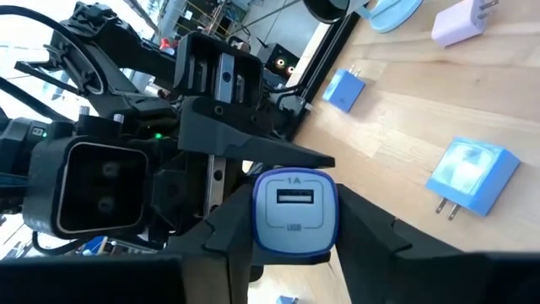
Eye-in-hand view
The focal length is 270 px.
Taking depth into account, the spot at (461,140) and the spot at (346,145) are 188 millimeters apart.
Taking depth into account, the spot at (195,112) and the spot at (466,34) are 328 millimeters apart.
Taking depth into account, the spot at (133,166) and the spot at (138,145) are 12 millimeters apart.
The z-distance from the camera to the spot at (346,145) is 424 millimeters.
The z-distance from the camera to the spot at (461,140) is 243 millimeters.
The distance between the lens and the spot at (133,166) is 155 millimeters.
